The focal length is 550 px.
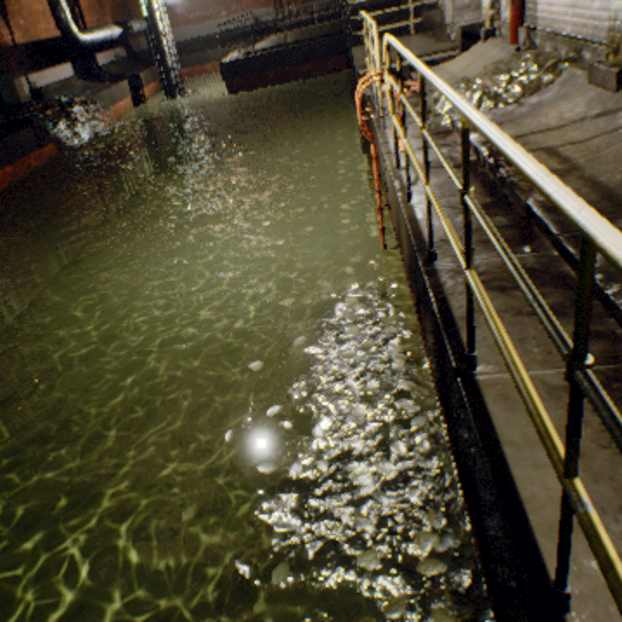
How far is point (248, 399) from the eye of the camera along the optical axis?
11476 millimetres

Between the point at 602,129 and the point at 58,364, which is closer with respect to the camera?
the point at 602,129

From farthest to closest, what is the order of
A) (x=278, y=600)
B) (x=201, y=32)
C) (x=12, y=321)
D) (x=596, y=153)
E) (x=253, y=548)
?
1. (x=201, y=32)
2. (x=12, y=321)
3. (x=253, y=548)
4. (x=278, y=600)
5. (x=596, y=153)

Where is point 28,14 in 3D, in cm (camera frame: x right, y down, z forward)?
(-1114, -1166, 2008)

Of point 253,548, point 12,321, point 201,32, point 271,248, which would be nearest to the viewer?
point 253,548

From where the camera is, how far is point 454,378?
2.98m

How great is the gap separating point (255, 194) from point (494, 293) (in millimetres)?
19781

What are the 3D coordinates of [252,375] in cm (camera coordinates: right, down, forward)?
(-138, 140, 1220)

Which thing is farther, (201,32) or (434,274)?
(201,32)

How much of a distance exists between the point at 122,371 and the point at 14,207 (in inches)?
235

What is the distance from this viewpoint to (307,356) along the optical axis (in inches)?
478

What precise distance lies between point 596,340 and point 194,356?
10924 mm

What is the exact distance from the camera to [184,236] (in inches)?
797

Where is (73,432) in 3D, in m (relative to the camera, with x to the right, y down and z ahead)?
(-5.07, 2.57, 11.22)

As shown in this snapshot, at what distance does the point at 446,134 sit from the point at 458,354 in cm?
447

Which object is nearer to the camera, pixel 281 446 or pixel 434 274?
pixel 434 274

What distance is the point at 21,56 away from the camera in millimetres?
18999

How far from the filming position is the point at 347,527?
26.2ft

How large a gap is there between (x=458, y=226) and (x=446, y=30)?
11.3 meters

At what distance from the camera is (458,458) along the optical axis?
10.7 feet

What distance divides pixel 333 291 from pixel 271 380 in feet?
10.9

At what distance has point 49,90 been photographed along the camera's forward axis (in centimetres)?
2092

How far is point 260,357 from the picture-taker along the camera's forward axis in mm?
12665
